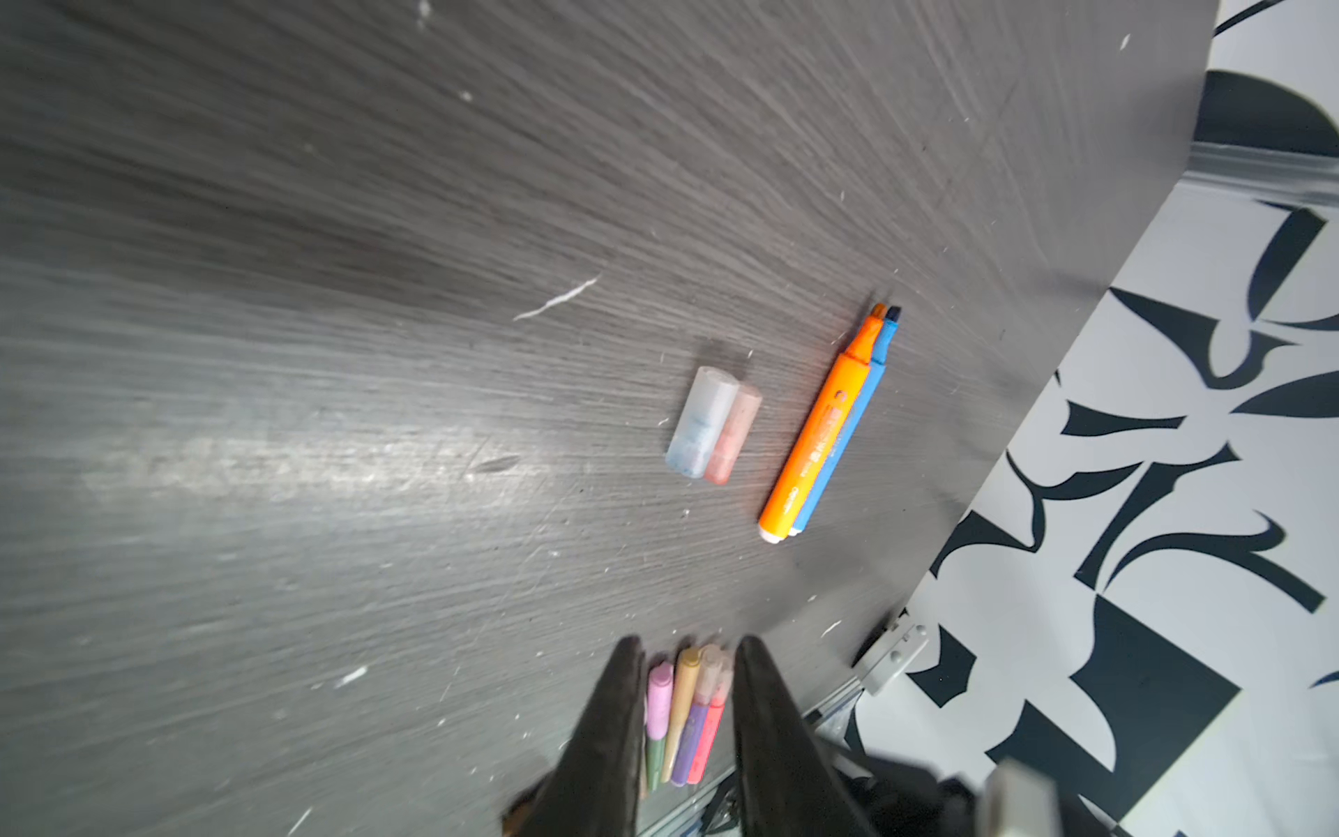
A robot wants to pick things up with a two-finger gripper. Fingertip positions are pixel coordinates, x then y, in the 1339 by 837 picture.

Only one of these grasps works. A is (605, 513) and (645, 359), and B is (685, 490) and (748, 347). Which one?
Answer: B

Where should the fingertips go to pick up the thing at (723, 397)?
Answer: [[686, 486], [734, 349]]

